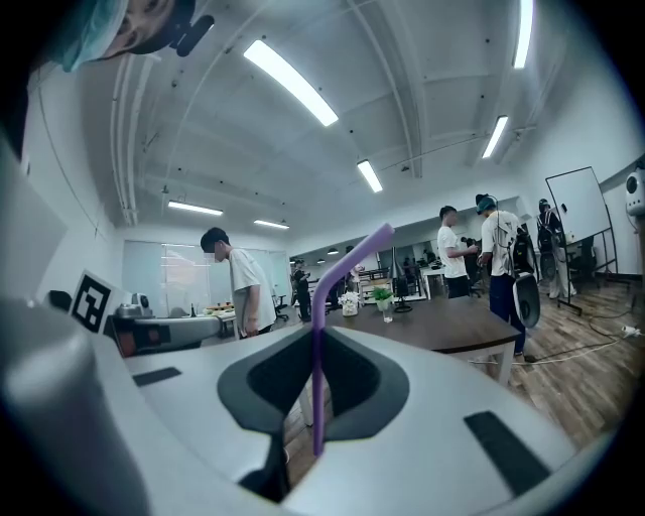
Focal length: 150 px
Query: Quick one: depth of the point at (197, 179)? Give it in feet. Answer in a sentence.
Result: It's 9.3ft away.
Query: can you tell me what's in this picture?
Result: it's a wide fisheye view of a bright room with a wooden floor, where a gripper holds a bent purple straw in front of a dark table with a potted plant on it, and several people stand around.
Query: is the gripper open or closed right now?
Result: it looks closed or nearly closed, with its dark fingertips around a thin purple object.
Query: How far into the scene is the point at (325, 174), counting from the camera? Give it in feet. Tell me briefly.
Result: Around 12.1ft.
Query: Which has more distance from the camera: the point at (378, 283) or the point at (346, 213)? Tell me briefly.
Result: The point at (346, 213), by depth.
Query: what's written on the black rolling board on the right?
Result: the board on the right is actually white, not black, and i can't see any clear writing on it.
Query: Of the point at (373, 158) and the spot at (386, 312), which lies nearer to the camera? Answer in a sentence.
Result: The spot at (386, 312) sits closer.
